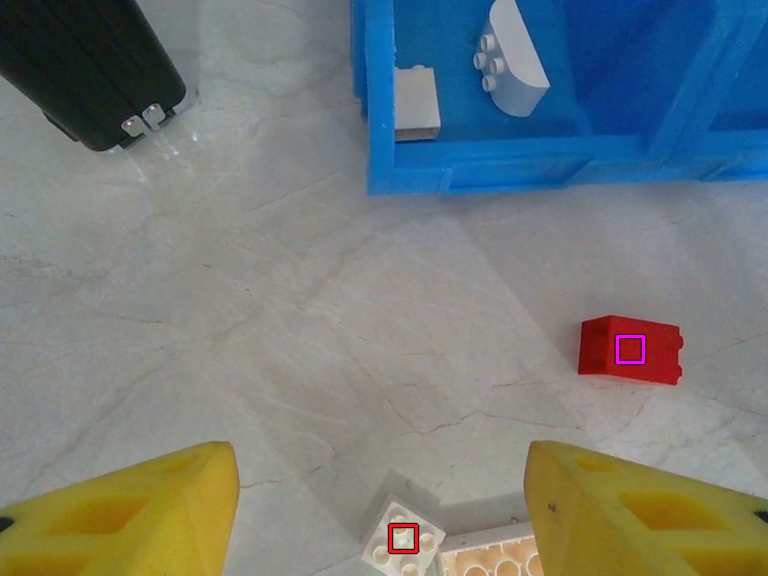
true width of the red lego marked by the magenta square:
0.031 metres
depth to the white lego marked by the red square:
0.232 metres
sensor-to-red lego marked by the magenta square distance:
0.243 metres
